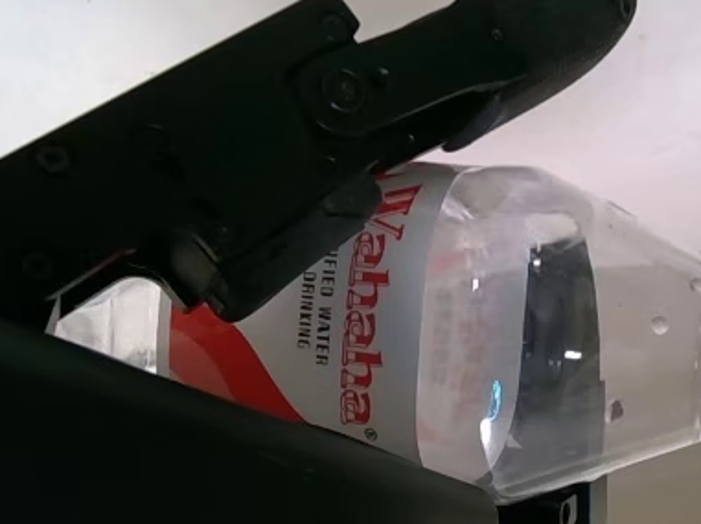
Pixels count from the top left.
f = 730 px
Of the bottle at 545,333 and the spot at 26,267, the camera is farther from the bottle at 545,333.
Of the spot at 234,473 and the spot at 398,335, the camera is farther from the spot at 398,335.
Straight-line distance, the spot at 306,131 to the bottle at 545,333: 4.3 cm.
